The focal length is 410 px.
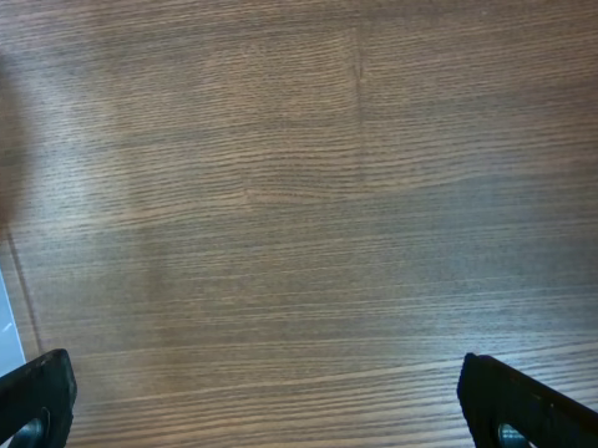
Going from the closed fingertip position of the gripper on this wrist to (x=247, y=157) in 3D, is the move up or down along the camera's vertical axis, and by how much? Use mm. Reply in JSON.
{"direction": "up", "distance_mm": 76}

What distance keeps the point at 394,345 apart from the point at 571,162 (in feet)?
0.53

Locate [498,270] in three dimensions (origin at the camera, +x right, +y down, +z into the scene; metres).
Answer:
(0.129, 0.030, 0.269)

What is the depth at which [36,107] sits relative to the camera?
242mm

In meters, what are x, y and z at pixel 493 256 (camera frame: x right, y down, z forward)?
(0.125, 0.021, 0.267)

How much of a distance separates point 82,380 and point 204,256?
12.5cm

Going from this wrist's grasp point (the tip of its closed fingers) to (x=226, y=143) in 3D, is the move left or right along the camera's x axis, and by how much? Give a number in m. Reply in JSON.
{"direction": "left", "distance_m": 0.040}

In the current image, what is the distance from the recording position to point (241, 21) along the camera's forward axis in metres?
0.24

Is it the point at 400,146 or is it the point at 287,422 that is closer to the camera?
the point at 400,146

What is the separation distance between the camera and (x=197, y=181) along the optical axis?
25.3cm

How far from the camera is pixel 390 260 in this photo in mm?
265

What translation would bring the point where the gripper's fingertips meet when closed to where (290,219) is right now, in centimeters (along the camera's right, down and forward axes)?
(0.0, -3.7, 16.4)

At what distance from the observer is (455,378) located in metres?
0.28

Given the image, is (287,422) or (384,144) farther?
(287,422)

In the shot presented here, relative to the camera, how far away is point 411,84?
0.25 meters

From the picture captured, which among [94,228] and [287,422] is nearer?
[94,228]

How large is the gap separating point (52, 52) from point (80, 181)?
0.08 metres

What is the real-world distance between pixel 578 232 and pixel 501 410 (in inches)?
9.15

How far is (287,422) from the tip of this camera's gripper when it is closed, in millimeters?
214

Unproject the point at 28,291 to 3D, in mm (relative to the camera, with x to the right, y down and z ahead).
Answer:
(-182, 46, 261)

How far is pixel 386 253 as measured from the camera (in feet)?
0.87

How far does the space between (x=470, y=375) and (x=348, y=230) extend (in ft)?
0.56

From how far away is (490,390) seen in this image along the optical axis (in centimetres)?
8.6

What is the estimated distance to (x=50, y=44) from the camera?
236 mm

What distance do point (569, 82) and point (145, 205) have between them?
0.27m
